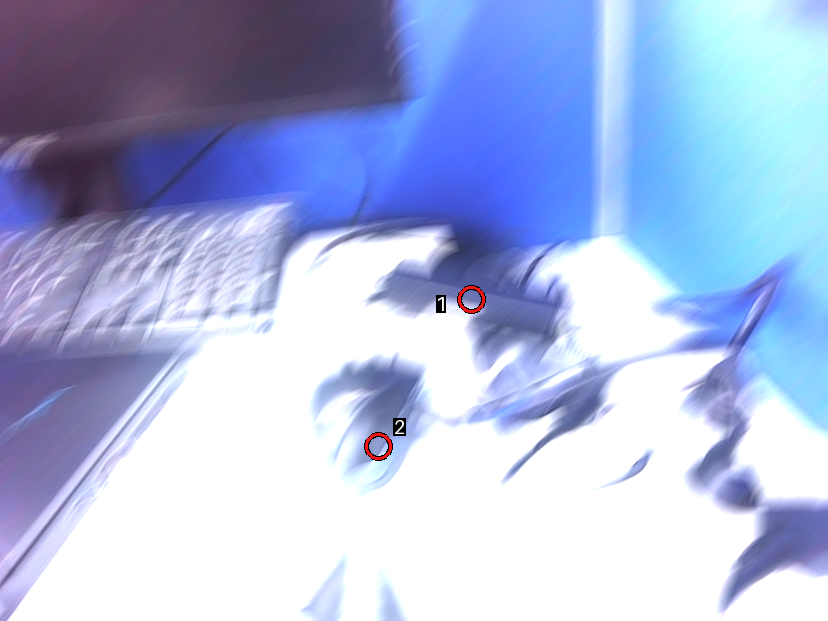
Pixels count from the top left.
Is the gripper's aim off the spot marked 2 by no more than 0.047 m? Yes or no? no
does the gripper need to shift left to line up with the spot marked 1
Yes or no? no
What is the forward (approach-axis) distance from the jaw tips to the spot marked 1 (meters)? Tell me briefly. The spot marked 1 is 0.281 m ahead.
